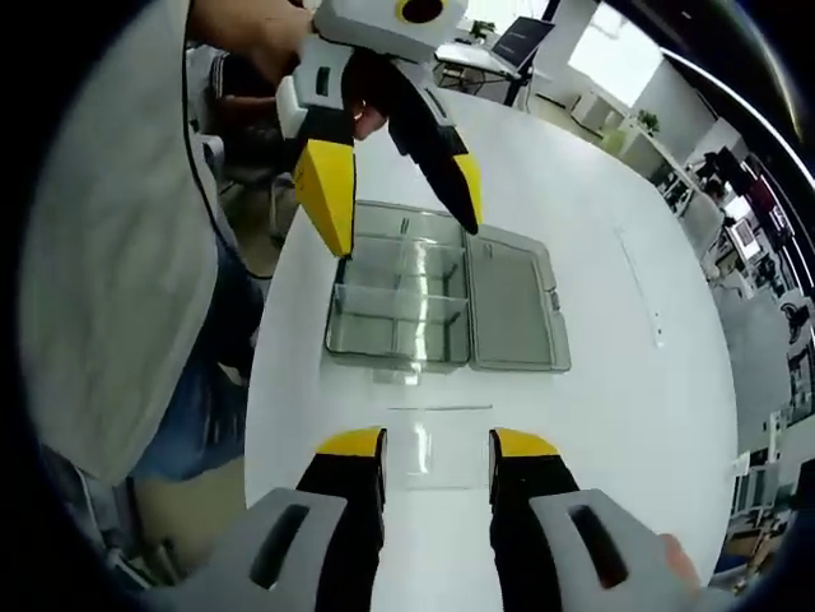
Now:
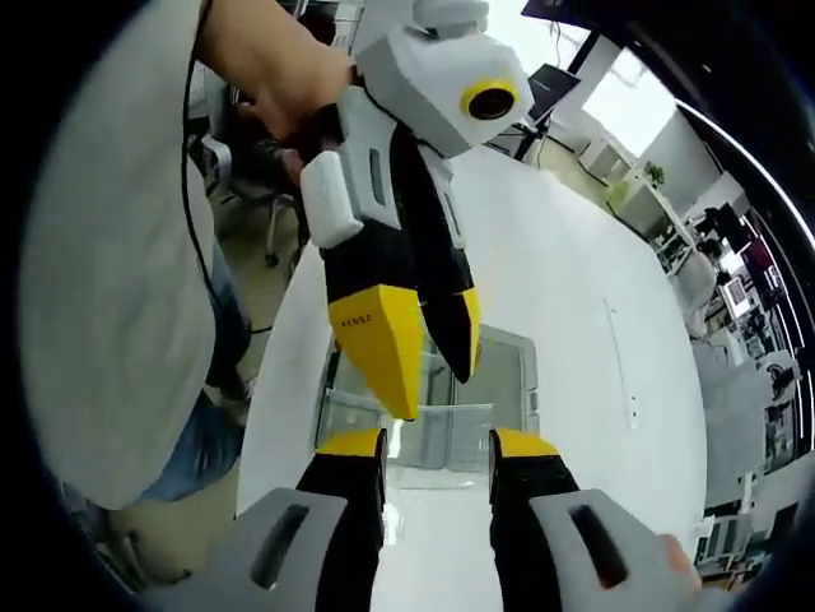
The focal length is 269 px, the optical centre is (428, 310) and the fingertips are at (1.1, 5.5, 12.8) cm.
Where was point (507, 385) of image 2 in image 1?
[525, 287]
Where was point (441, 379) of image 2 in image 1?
[456, 277]
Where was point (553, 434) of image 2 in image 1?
[580, 339]
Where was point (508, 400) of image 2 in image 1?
[528, 303]
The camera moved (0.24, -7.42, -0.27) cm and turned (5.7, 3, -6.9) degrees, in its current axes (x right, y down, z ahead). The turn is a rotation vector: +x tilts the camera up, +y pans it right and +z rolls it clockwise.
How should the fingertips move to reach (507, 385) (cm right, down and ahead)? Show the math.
In image 1: (525, 287)
Lens distortion: too large to triangulate
Estimated depth ≈ 30.8 cm
Right of the camera ≈ 9.6 cm
Down from the camera ≈ 9.1 cm
From the fingertips = (right, down, depth) - fingertips = (9.6, 9.1, 30.8) - (1.1, 5.5, 12.8) = (8.5, 3.6, 18.0) cm
Is that point where the fingertips would close? no
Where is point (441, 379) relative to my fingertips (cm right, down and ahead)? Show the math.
In image 1: (456, 277)
Lens distortion: small
With the camera's turn undone = (456, 277) rotated by (-5.7, -3, 6.9) degrees = (444, 307)
Parallax in y = 307 - 379 = -72 px
Pixels from centre = 307 - 310 = -3 px
Depth = (focal length × move down - pixels from centre × move ahead) / parallax = (269 × (-7.42) - (-3) × (-0.27)) / (-72) = (-1995.98 - 0.81) / (-72) = -1996.79 / (-72) = 27.7 cm
Right of the camera ≈ 1.3 cm
Down from the camera ≈ 7.3 cm
From the fingertips = (right, down, depth) - fingertips = (1.3, 7.3, 27.7) - (1.1, 5.5, 12.8) = (0.2, 1.8, 14.9) cm
Is that point where the fingertips would close? no
